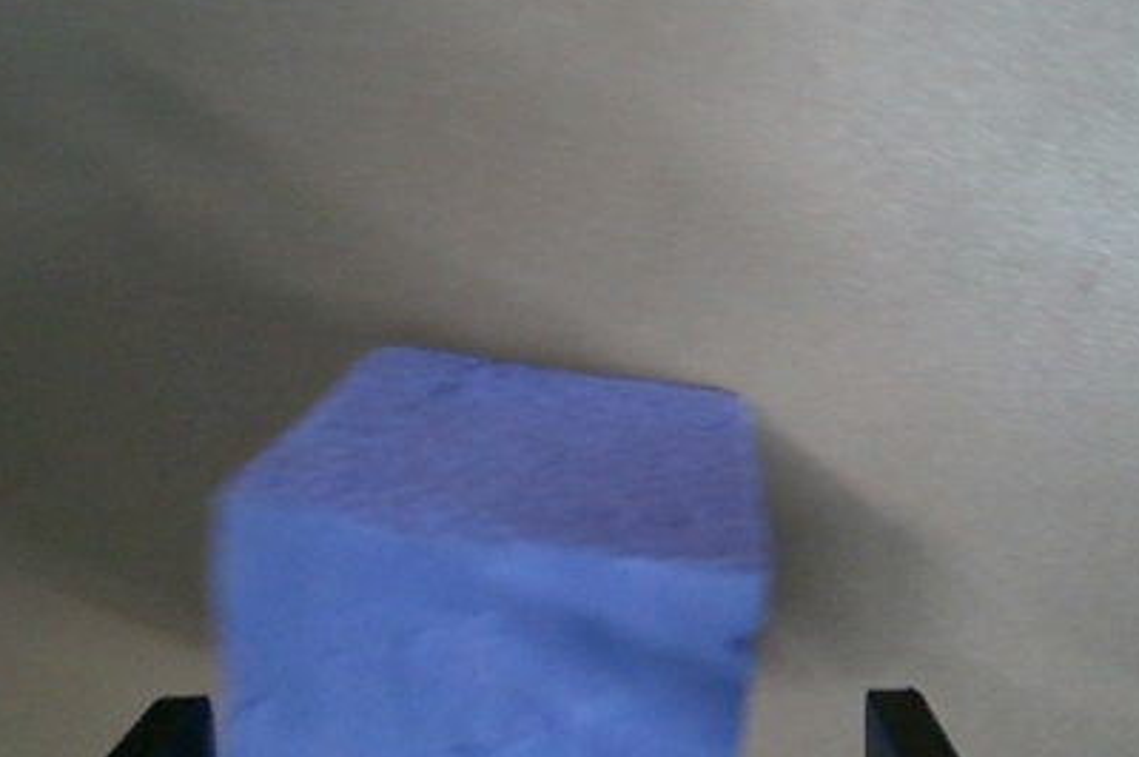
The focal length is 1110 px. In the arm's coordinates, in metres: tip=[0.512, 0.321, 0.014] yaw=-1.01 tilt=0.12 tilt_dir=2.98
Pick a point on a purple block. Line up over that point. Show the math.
Purple block: pixel (494, 675)
Where the gripper would land: (544, 707)
Error right in the image ≈ 0.002 m
Error up in the image ≈ 0.031 m
Image right, in the arm's axes = (cos(yaw), sin(yaw)) = (cos(-1.01), sin(-1.01)) = (0.532, -0.847)
Image up, in the arm's axes = (-sin(yaw), cos(yaw)) = (0.847, 0.532)
Move = error right × image right + error up × image up = 0.002 × (0.532, -0.847) + 0.031 × (0.847, 0.532) = (0.027, 0.015) m
New position = tip + move = (0.512, 0.321) + (0.027, 0.015) = (0.539, 0.336) m
Length of the move = √(0.027² + 0.015²) = 0.031 m
Lined up already (within 0.02 m)? 0.031 ≥ 0.02, so no
